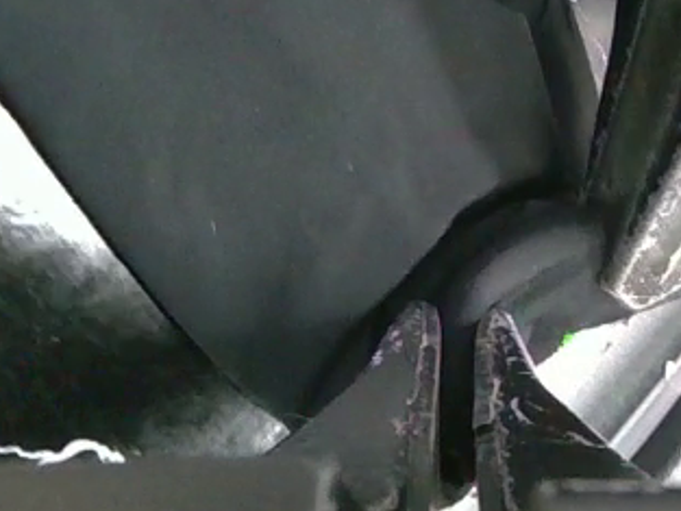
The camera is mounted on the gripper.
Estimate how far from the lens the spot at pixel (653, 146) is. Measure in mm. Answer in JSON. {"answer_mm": 124}
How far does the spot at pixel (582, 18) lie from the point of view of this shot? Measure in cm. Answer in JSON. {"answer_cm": 16.7}
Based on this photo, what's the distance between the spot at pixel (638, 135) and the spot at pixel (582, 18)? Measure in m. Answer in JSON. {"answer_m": 0.049}
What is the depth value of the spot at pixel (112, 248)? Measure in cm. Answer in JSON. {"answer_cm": 13.0}
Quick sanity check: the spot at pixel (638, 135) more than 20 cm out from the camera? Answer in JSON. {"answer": false}
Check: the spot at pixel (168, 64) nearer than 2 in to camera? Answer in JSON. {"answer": false}
